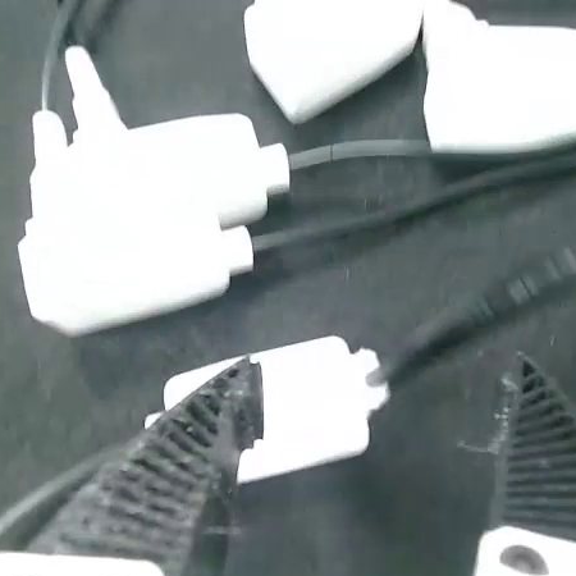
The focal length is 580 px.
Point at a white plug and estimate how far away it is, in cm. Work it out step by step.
Location: (510, 88)
Endpoints: (527, 27), (527, 150)
Size in pixels = 150 - 27 = 123 px
Physical size ~ 3.4 cm
Depth = focal length * physical size / size in pixels = 580 * 3.4 / 123 = 16.0 cm
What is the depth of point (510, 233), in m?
0.176
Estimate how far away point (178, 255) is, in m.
0.147
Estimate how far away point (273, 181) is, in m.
0.157
